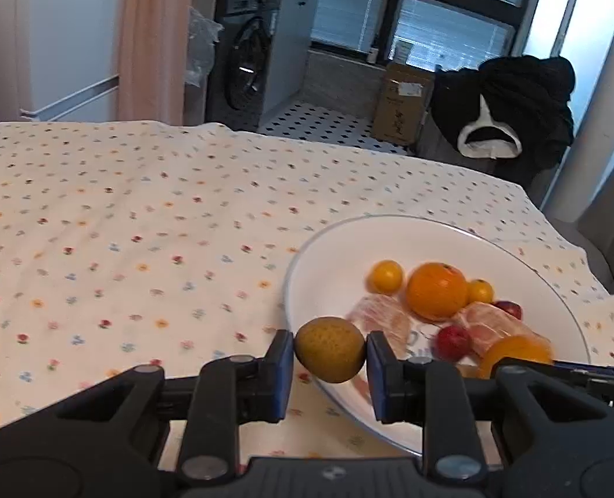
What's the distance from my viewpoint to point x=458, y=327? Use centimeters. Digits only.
26.3

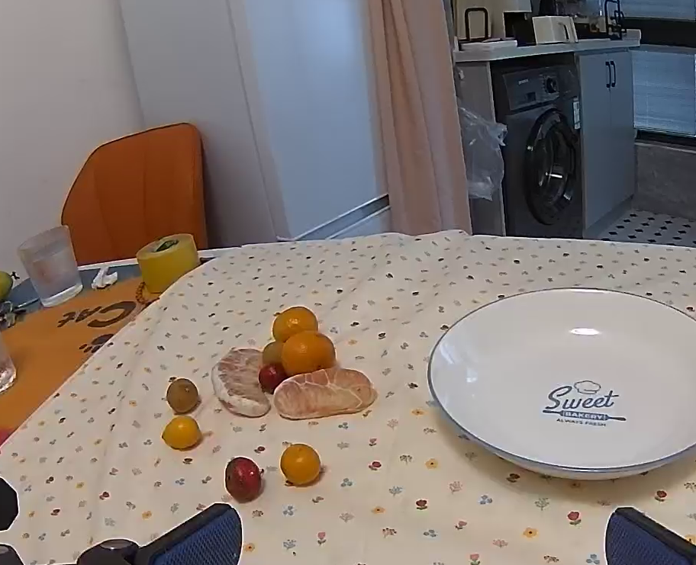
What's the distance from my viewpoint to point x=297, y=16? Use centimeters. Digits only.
113.5

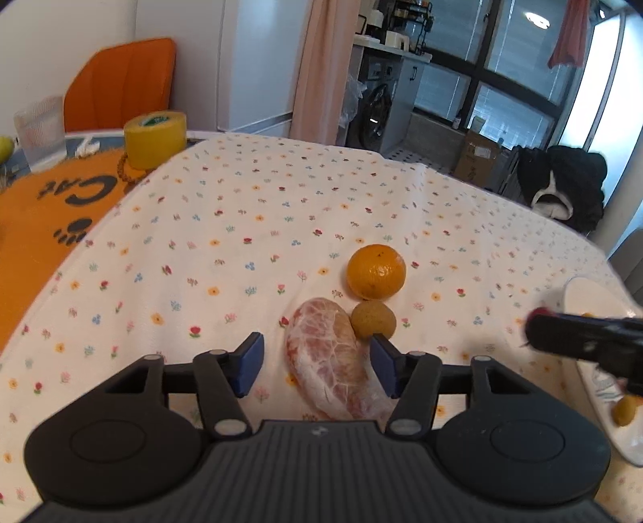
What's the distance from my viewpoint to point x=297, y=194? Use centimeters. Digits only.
28.6

